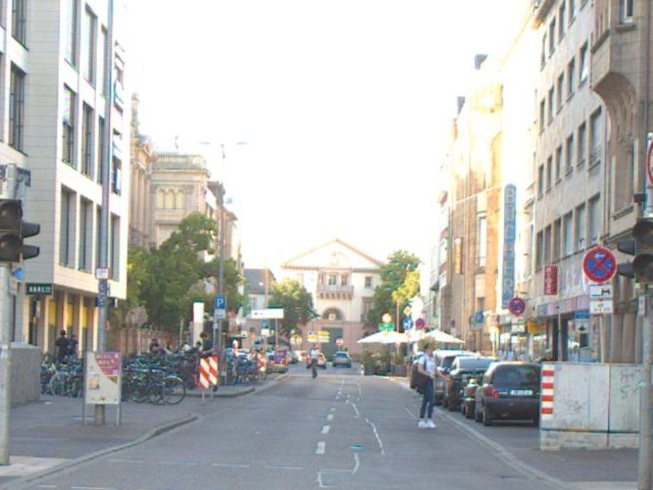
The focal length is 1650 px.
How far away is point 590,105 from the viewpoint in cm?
6270

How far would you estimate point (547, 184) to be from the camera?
75.8 metres

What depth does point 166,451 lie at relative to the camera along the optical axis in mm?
25422

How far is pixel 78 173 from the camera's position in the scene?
251ft

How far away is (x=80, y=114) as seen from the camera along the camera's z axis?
76728 mm

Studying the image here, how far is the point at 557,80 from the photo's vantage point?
238 ft

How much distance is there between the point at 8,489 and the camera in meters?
17.4

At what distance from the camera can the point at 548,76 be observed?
76.0 metres
